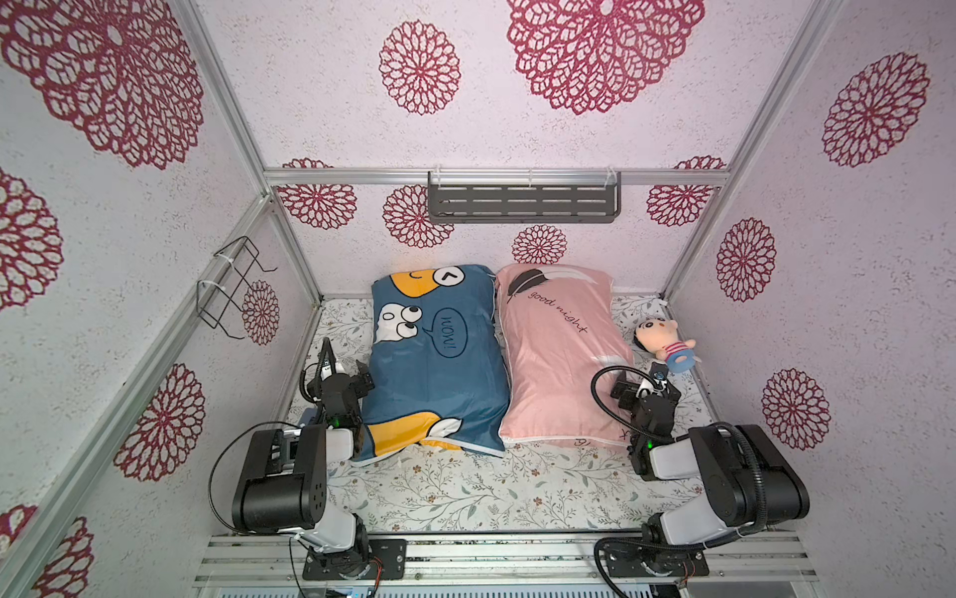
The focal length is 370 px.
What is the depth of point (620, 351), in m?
0.980
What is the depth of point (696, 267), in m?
1.152
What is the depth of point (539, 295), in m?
1.033
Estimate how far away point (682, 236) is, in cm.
111.7
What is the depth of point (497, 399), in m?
0.916
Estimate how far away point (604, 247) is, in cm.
115.2
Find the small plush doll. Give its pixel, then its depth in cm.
(657, 334), 103.8 cm
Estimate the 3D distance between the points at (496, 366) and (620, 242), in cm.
55.5
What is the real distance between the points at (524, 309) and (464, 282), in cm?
23.4
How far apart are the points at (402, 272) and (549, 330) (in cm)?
53.2
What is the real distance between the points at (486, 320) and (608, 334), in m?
0.339
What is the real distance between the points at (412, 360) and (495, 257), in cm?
43.6
